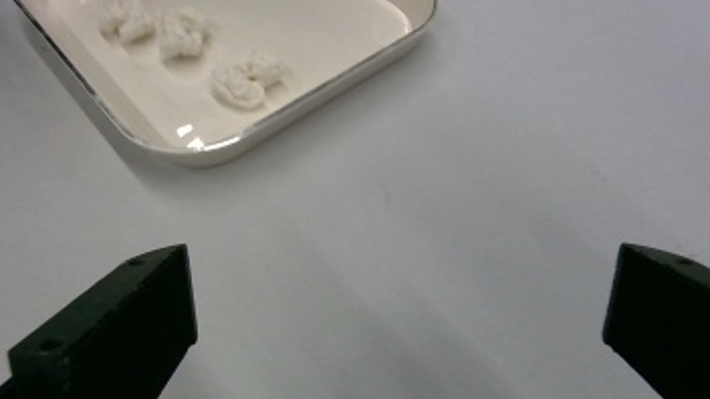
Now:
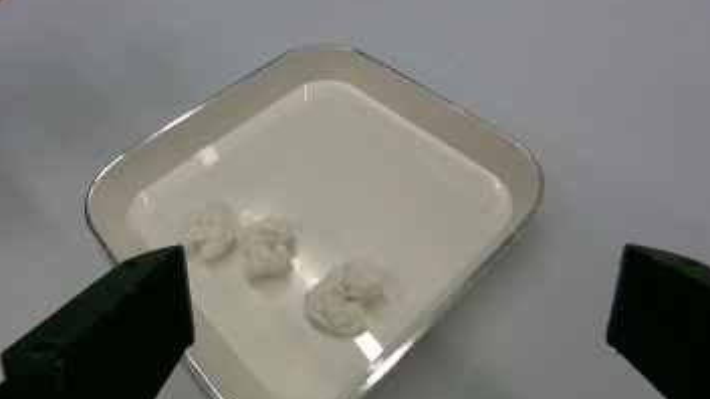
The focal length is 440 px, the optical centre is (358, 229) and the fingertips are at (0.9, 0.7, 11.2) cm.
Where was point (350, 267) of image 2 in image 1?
[255, 51]
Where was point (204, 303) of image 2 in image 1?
[118, 76]
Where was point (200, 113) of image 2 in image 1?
out of view
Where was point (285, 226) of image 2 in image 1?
[202, 17]
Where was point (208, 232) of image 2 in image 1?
[128, 13]
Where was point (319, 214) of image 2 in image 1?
[236, 18]
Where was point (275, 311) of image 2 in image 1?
[184, 86]
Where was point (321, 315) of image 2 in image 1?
[224, 86]
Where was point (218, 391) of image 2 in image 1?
[120, 123]
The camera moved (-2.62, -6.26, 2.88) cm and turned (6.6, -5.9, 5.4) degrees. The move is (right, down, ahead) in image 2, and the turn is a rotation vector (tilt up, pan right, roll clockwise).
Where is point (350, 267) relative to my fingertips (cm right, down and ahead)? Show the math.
Match in image 1: (255, 51)
Lens distortion: small
Corrected for the turn = (255, 51) rotated by (-6.6, 5.9, -5.4) degrees = (292, 118)
Parallax in y = 118 - 267 = -149 px
Pixels from centre = 118 - 229 = -111 px
Depth = (focal length * move down - pixels from centre * move ahead) / parallax = (440 * (-6.26) - (-111) * 2.88) / (-149) = (-2754.4 - (-319.68)) / (-149) = -2434.72 / (-149) = 16.3 cm
Right of the camera = (x - centre x) * depth / focal length = (350 - 358) * 16.3 / 440 = -0.3 cm
Down from the camera = (y - centre y) * depth / focal length = (267 - 229) * 16.3 / 440 = 1.4 cm
From the fingertips = (right, down, depth) - fingertips = (-0.3, 1.4, 16.3) - (0.9, 0.7, 11.2) = (-1.2, 0.7, 5.1) cm
If I closed now, would that point be between the fingertips? no
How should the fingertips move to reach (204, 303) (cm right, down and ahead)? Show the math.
Match in image 1: (118, 76)
Lens distortion: small
Corrected for the turn = (118, 76) rotated by (-6.6, 5.9, -5.4) degrees = (170, 156)
Parallax in y = 156 - 303 = -147 px
Pixels from centre = 156 - 229 = -73 px
Depth = (focal length * move down - pixels from centre * move ahead) / parallax = (440 * (-6.26) - (-73) * 2.88) / (-147) = (-2754.4 - (-210.24)) / (-147) = -2544.16 / (-147) = 17.3 cm
Right of the camera = (x - centre x) * depth / focal length = (204 - 358) * 17.3 / 440 = -6.1 cm
Down from the camera = (y - centre y) * depth / focal length = (303 - 229) * 17.3 / 440 = 2.9 cm
From the fingertips = (right, down, depth) - fingertips = (-6.1, 2.9, 17.3) - (0.9, 0.7, 11.2) = (-7.0, 2.2, 6.1) cm
If I closed now, would that point be between the fingertips? no
